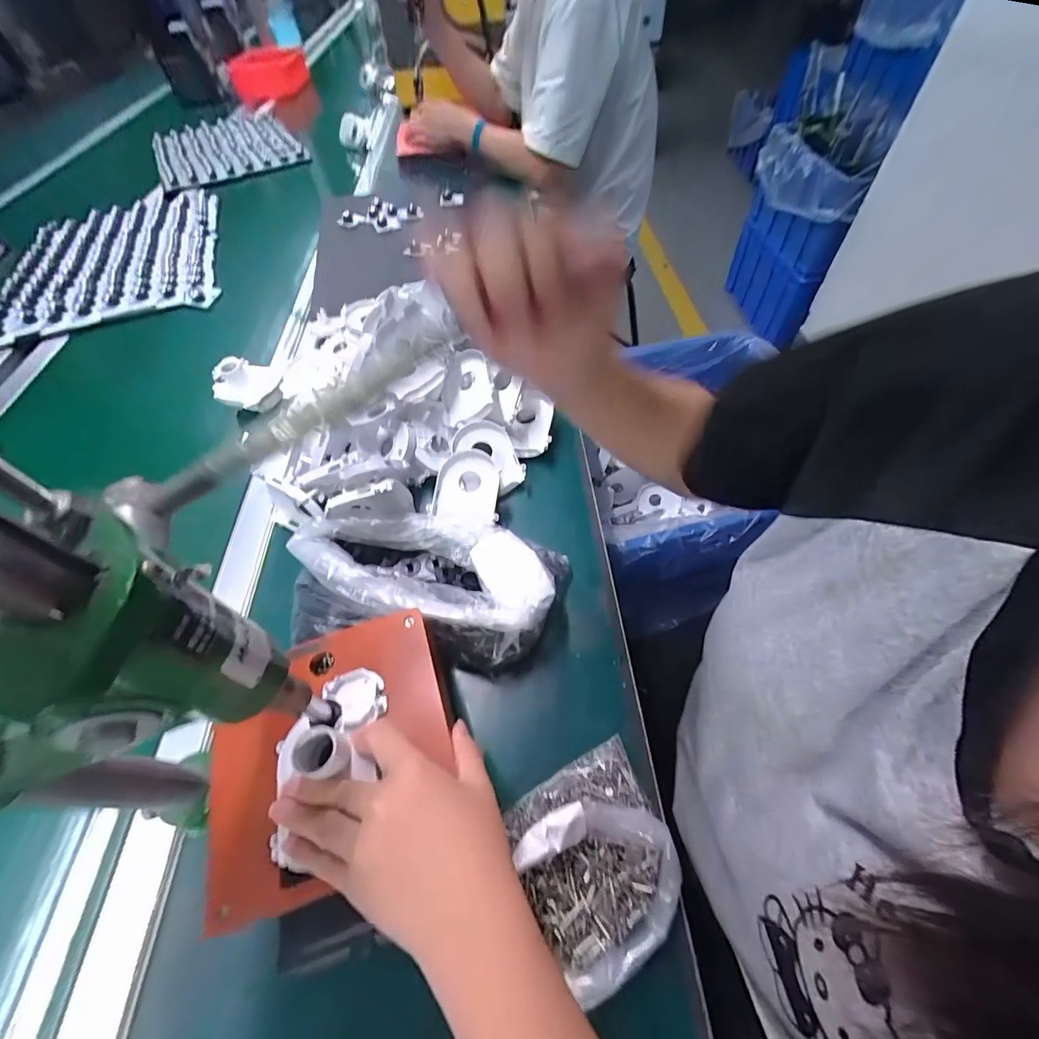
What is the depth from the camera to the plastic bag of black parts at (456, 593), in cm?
40.0
